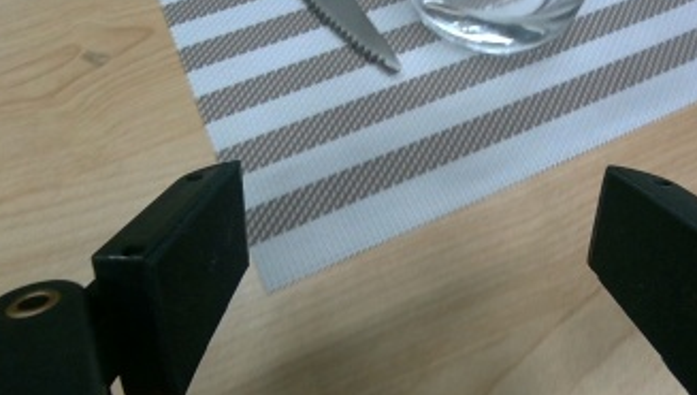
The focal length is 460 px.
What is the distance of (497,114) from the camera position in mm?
151

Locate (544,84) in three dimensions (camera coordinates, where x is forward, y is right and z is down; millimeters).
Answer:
(154, 68, -39)

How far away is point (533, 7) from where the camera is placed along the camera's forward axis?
0.166 metres

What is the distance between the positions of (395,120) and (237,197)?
0.240 feet

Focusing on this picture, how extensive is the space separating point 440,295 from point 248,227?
2.34 inches

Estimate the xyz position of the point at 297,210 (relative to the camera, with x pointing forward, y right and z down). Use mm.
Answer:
(141, -15, 4)

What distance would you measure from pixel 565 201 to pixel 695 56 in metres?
0.080

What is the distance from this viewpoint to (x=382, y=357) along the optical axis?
12.5 cm

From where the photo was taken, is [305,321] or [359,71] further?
[359,71]

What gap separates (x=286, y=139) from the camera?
5.93 inches

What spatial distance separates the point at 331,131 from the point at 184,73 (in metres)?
0.057

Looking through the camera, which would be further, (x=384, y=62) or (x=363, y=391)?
(x=384, y=62)

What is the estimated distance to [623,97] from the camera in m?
0.151

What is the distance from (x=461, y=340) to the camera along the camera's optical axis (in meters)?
0.126

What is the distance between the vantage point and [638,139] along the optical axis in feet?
0.477

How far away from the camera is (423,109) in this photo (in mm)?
152

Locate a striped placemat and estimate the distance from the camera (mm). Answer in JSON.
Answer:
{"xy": [374, 135], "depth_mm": 150}

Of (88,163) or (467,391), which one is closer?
(467,391)
